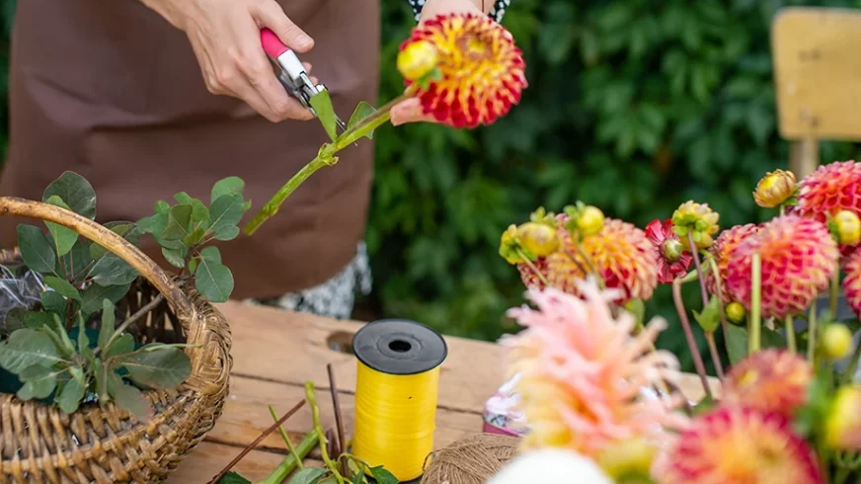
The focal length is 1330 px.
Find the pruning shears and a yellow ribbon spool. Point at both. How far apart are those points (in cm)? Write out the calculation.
Pruning shears: at (293, 72), depth: about 115.3 cm
Yellow ribbon spool: at (397, 394), depth: about 111.2 cm
Offset in the image plane: about 28.6 cm
Depth offset = 115.3 - 111.2 = 4.1 cm
Distance = sqrt(offset in the image plane^2 + depth offset^2) = sqrt(28.6^2 + 4.1^2) = 28.9 cm
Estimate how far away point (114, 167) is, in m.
1.53
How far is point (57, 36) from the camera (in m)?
1.52
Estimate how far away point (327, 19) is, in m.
1.56
